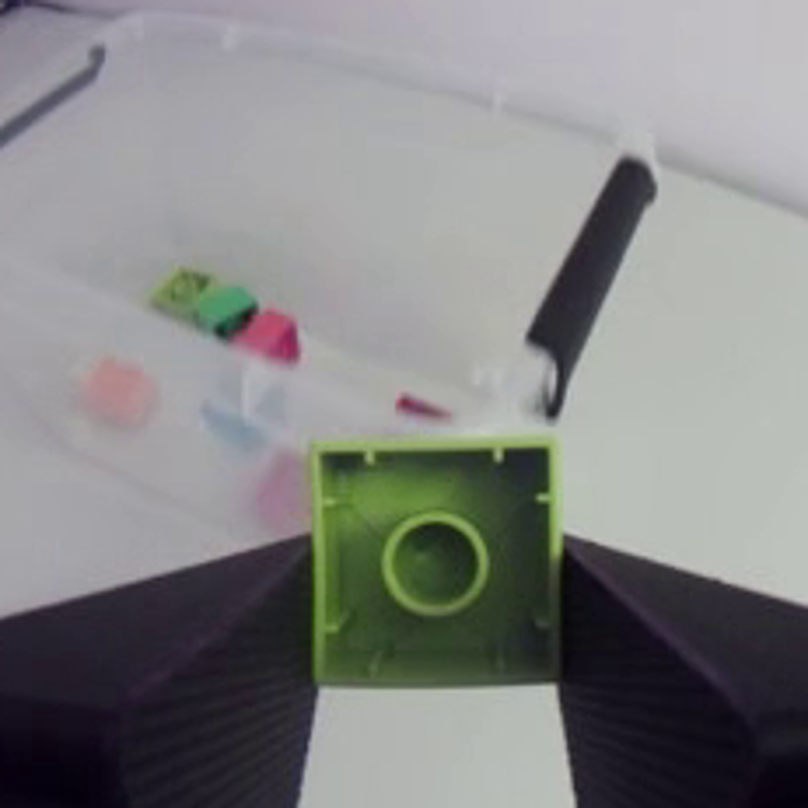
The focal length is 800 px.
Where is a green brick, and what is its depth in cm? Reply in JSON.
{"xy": [435, 505], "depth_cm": 10.0}
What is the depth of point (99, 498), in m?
0.38
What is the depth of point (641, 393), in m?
0.44
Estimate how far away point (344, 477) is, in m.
0.10
